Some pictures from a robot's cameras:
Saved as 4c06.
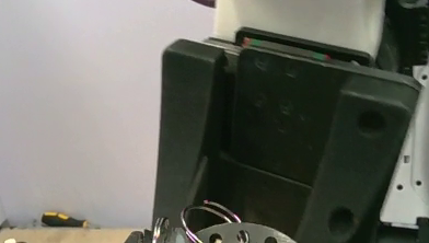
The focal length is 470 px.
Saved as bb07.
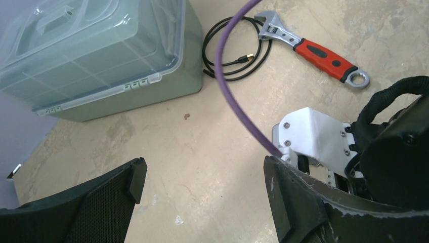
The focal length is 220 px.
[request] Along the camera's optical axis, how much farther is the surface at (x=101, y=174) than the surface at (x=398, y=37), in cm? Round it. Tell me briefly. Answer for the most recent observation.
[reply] The surface at (x=101, y=174) is 17cm farther back.
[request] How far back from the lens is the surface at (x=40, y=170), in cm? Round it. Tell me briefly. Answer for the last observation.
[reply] Maybe 62cm.
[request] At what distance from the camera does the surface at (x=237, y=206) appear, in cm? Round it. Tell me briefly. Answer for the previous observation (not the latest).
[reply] I'd estimate 19cm.
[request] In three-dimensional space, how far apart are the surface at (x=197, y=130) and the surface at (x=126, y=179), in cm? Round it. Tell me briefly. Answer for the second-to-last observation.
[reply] They're about 78cm apart.
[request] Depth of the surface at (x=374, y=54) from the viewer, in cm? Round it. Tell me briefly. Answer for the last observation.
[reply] Roughly 35cm from the viewpoint.
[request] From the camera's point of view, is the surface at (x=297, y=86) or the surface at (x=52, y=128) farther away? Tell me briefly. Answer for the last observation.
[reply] Farther: the surface at (x=52, y=128)
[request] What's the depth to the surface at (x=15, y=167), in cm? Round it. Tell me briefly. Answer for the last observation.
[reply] The depth is 69cm.
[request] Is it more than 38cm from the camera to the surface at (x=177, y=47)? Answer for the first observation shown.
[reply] No.
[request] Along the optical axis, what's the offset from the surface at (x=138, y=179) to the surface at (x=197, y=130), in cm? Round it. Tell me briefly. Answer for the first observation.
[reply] Looks like -75cm.
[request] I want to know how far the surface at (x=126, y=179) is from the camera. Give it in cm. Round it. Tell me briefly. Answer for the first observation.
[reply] It's about 92cm away.
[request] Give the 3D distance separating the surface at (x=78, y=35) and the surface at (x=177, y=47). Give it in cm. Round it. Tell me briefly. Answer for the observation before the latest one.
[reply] Around 73cm.
